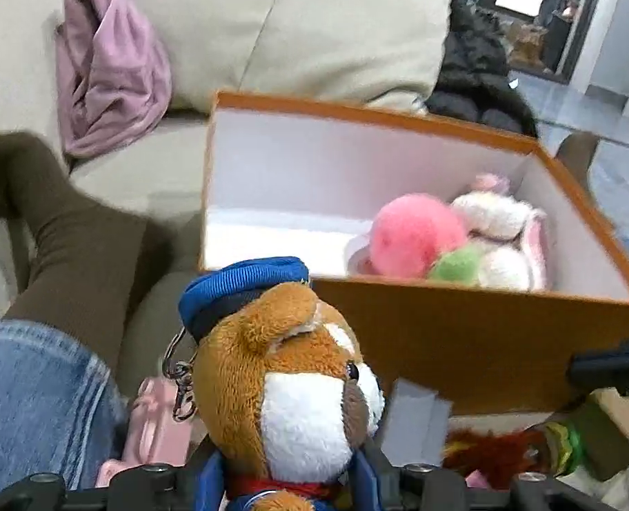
Farther one, the point at <524, 415> or the point at <153, 41>? Answer: point at <153, 41>
How far into the scene is the point at <411, 139>, counting from the camera, in centimeters? No need to be exact. Answer: 42
Work out how far the point at <121, 138> is from the camera's viewpoint. Give it in centimeters. No need to be exact. Answer: 53
closer to camera: the point at <396, 505> or the point at <490, 92>? Answer: point at <396, 505>
Say the depth of the point at <616, 106>. Give it in centimeters. No need to be exact. Answer: 260
Between the point at <121, 138> and the point at <153, 41>, how far is it, in centimeters? No need to be exact. Answer: 12
Measure the straight-line distance from the point at <411, 139> to the point at <490, 92>. Give it in centimeters. No need to be exact. Answer: 40
